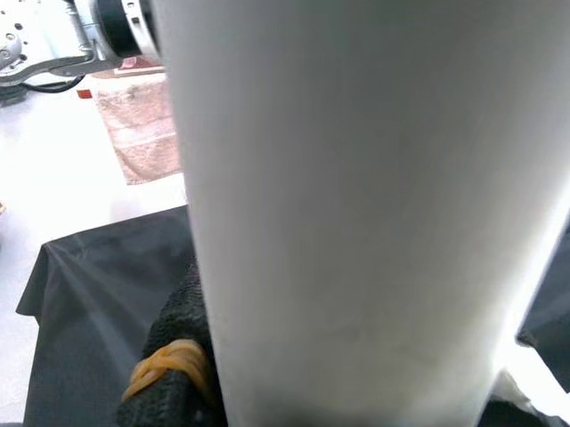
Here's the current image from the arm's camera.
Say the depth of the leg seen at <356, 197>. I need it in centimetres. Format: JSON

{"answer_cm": 4.2}

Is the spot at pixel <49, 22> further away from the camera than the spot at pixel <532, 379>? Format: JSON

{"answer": true}

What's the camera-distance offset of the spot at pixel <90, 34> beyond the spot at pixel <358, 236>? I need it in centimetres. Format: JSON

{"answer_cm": 21.7}

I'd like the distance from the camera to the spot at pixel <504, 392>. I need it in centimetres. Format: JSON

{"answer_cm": 6.1}

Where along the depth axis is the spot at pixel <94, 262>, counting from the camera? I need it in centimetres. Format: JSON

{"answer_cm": 32.6}

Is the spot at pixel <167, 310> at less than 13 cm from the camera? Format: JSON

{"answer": true}

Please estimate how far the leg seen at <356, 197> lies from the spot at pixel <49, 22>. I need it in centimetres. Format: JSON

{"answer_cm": 29.8}

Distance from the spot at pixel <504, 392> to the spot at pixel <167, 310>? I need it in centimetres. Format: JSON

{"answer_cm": 6.1}

